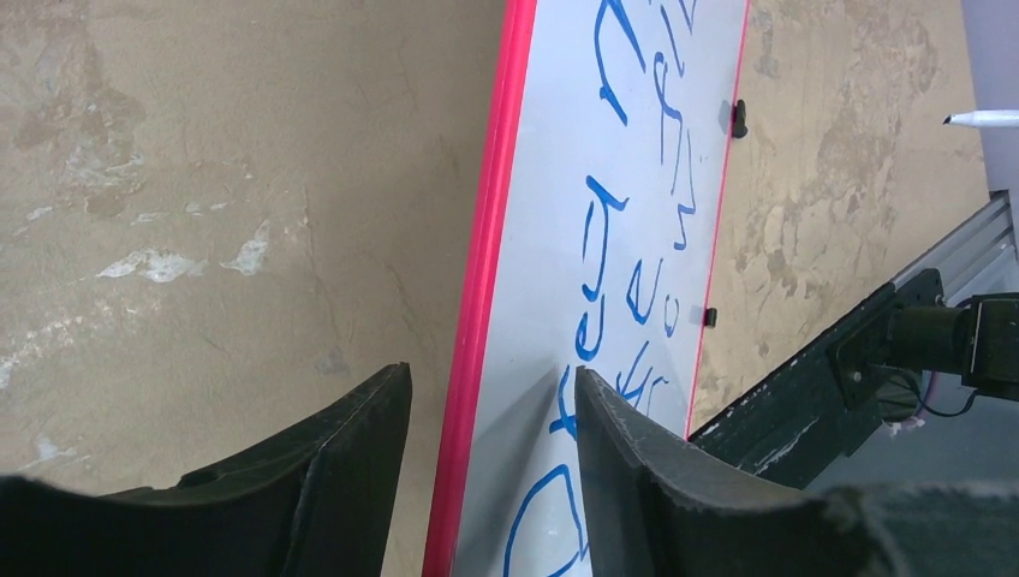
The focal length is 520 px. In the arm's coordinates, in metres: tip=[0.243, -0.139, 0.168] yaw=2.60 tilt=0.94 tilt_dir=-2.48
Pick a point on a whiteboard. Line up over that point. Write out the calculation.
Whiteboard: at (593, 243)
Where the gripper would land: (489, 377)
Error right in the picture ≈ 0.036 m
Error up in the picture ≈ 0.041 m
Picture right, in the arm's axes = (cos(yaw), sin(yaw)) = (cos(2.60), sin(2.60)) = (-0.857, 0.516)
Picture up, in the arm's axes = (-sin(yaw), cos(yaw)) = (-0.516, -0.857)
Move = error right · picture right + error up · picture up = 0.036 · (-0.857, 0.516) + 0.041 · (-0.516, -0.857) = (-0.052, -0.017) m
Goal = tip + move = (0.243, -0.139) + (-0.052, -0.017) = (0.191, -0.156) m
Distance to move = √((-0.052)² + (-0.017)²) = 0.055 m
Lined up already (within 0.02 m)? 0.055 ≥ 0.02, so no
